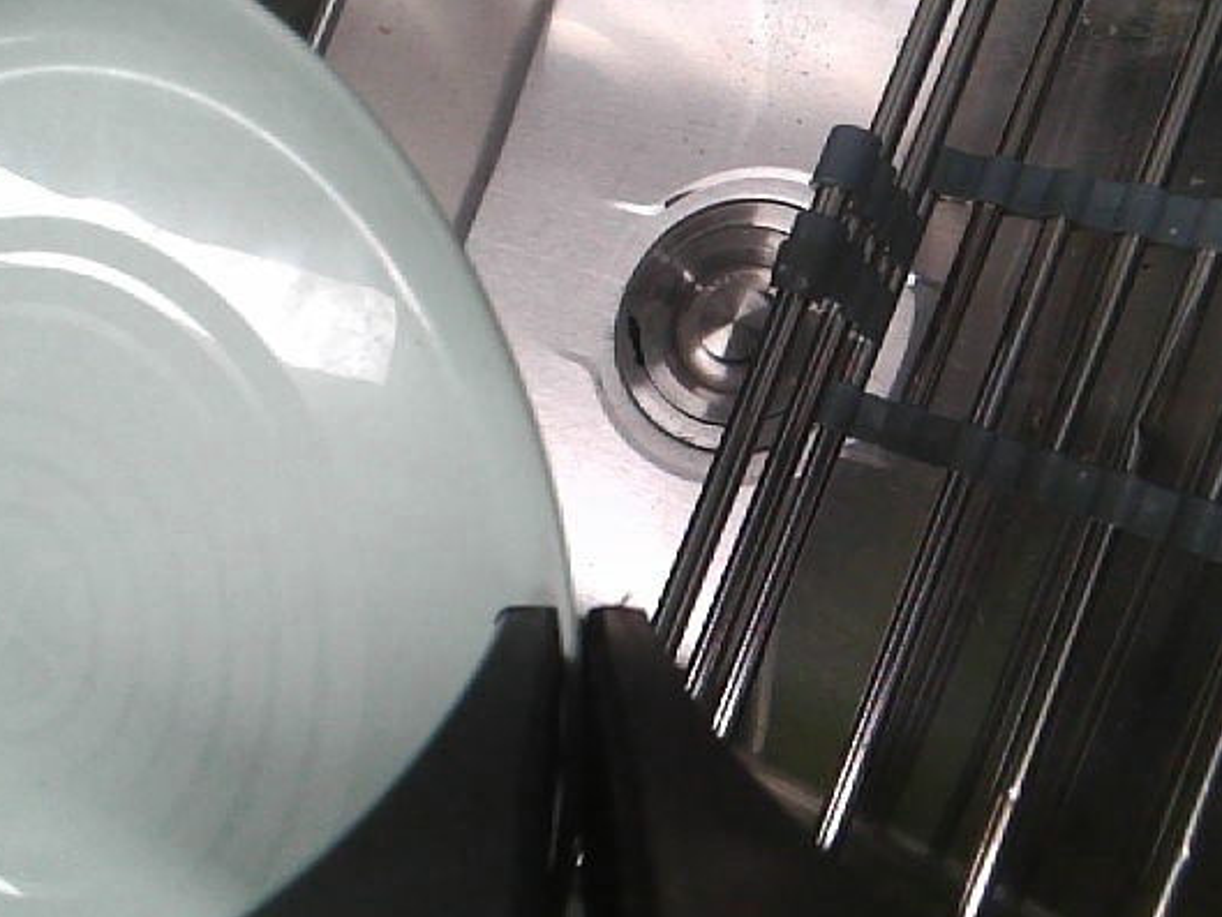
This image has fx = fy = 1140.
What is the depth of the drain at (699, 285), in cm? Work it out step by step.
Actual span ≈ 10.3 cm
Endpoints: (660, 428), (723, 201)
Apparent span = √((723 − 660)² + (428 − 201)²) = 236 px
Depth = focal length × actual span ÷ apparent span = 1140 × 10.3 ÷ 236 = 49.8 cm
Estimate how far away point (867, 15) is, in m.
0.491
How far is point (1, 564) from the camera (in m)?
0.147
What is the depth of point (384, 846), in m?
0.073
